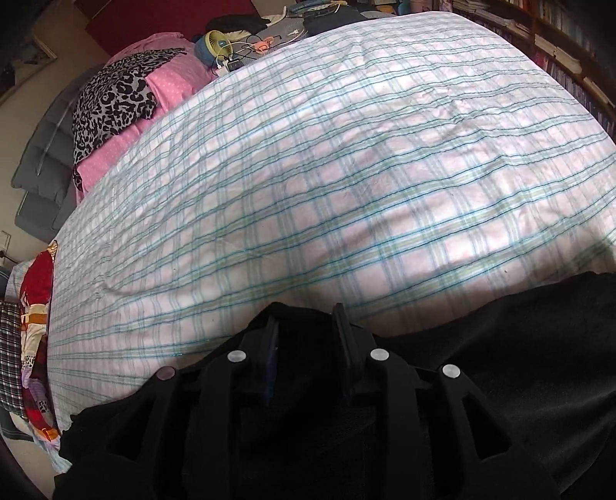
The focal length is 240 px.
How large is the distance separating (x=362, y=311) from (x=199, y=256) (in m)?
0.169

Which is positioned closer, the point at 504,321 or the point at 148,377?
the point at 504,321

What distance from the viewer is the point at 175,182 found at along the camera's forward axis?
30.3cm

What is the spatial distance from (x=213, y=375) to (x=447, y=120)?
0.274 metres

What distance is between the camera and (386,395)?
5.7 centimetres

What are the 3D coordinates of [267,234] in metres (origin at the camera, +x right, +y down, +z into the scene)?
(-0.033, -0.016, 0.207)

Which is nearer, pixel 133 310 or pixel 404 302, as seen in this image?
pixel 404 302

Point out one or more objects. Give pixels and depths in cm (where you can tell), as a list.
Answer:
- leopard-print cloth (112, 100)
- bed (347, 154): 21.0 cm

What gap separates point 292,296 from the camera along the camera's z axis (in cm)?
17.8

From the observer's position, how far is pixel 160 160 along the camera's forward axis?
0.333 meters

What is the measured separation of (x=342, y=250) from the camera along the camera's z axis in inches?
7.01

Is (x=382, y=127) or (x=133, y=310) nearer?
(x=382, y=127)

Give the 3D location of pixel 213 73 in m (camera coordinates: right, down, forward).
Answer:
(-0.442, -0.871, 0.837)

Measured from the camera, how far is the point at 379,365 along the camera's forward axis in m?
0.071

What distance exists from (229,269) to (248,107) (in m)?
0.240

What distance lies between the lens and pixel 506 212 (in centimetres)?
13.7

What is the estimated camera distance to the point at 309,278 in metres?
0.179

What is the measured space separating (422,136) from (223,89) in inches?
13.20
